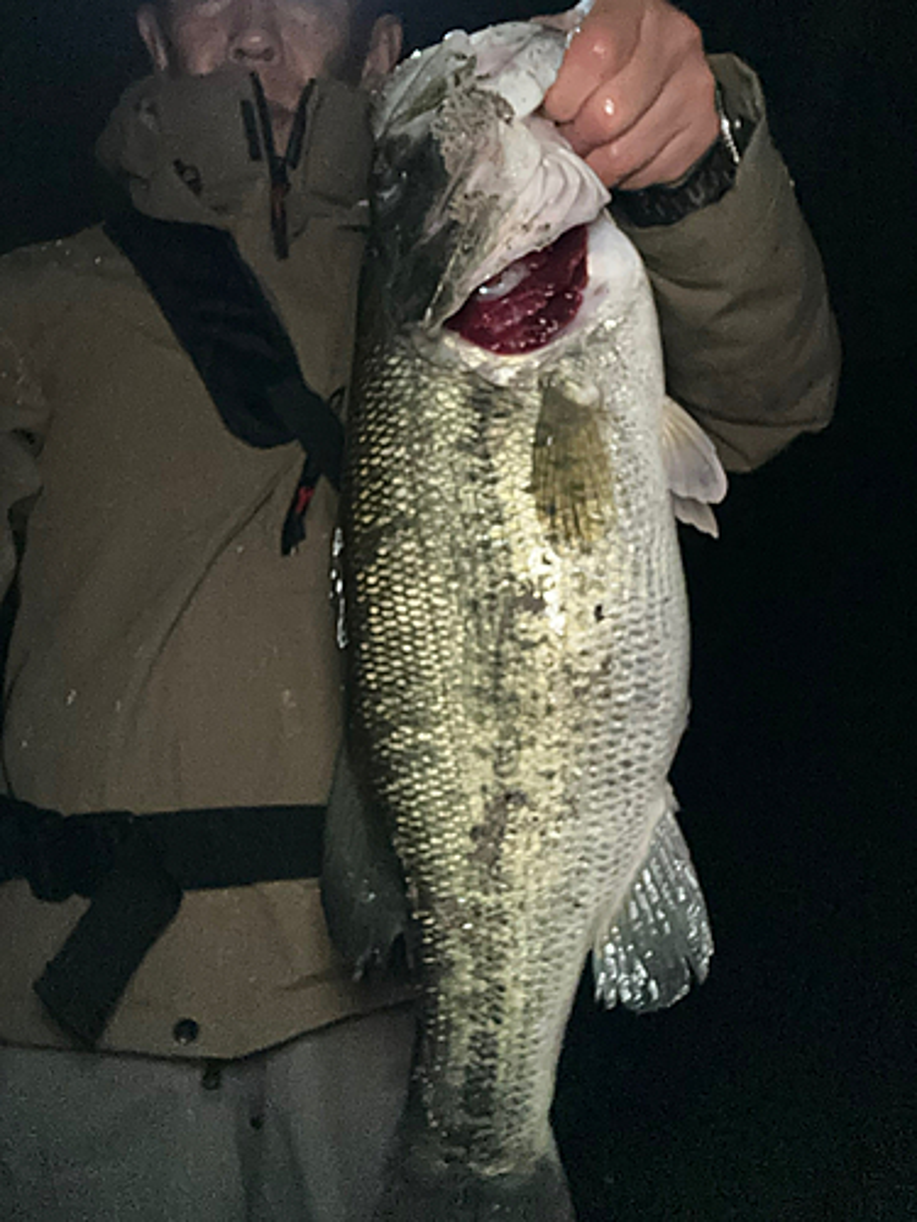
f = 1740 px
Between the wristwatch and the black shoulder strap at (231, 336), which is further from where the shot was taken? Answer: the black shoulder strap
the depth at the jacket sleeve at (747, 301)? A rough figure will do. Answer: 95 cm
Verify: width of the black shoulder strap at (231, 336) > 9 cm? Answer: no
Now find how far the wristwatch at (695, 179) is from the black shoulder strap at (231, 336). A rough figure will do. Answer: 30 cm
